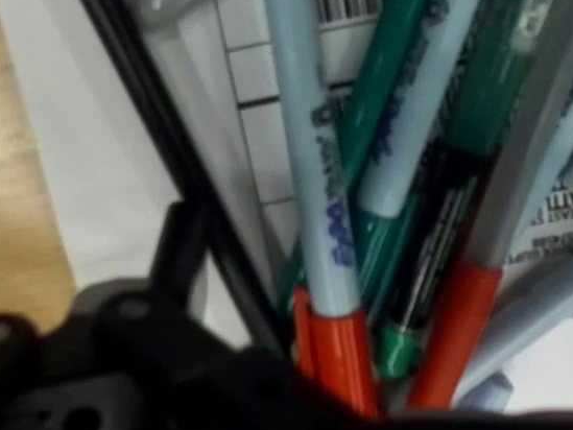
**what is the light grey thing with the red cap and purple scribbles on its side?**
it looks like a capped marker.

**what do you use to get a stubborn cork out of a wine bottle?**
a corkscrew

**what is distance of the orange-red cap at [342, 359] to the camera
(Unit: centimetres) Use a full sentence.**
In camera coordinates, the orange-red cap at [342, 359] has a depth of 16.1 cm.

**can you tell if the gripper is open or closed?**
no, not clearly

**the depth at the point at [500, 56]? (Unit: centimetres) Use a full sentence.**
The point at [500, 56] lies at roughly 15.5 cm from the camera.

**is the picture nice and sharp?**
no, it's rather soft and blurry, especially around the dark parts at the bottom.

**Which one is less deep in the scene, the point at [288, 18] or the point at [376, 18]? Use a full sentence.**
Between the point at [288, 18] and the point at [376, 18], the one closer to the camera is the point at [288, 18].

